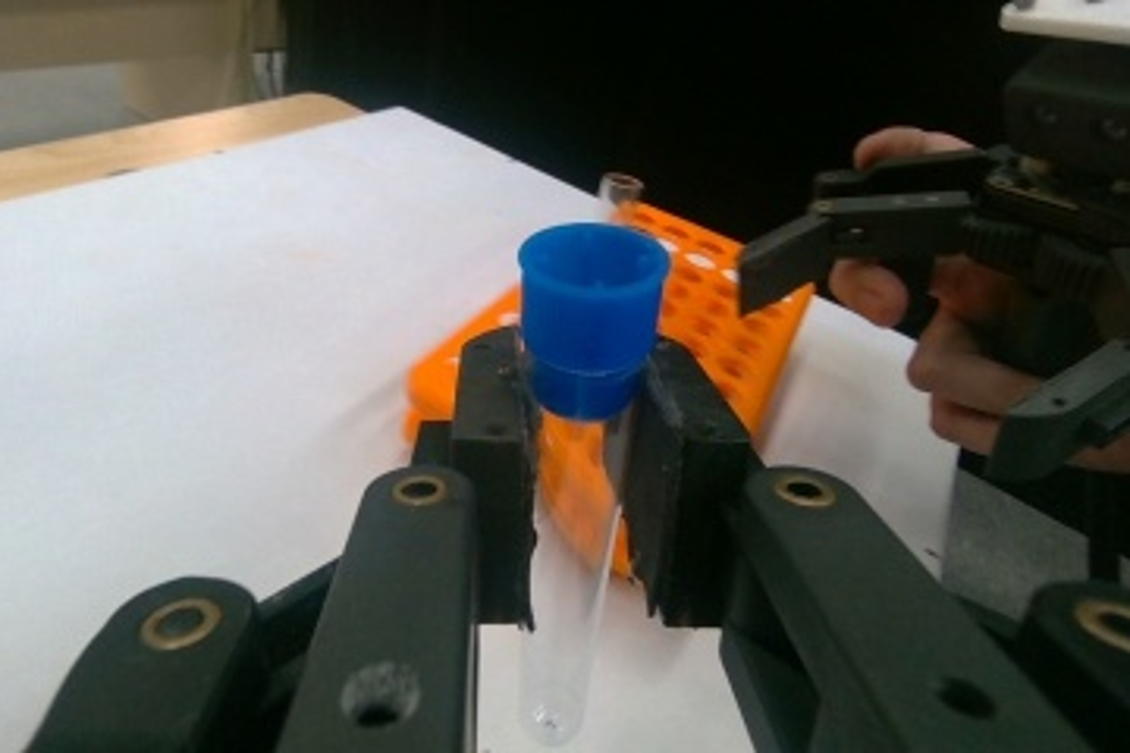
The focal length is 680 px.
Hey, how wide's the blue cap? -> 1.7 centimetres
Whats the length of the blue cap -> 2.6 centimetres
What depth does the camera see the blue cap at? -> 9.4 centimetres
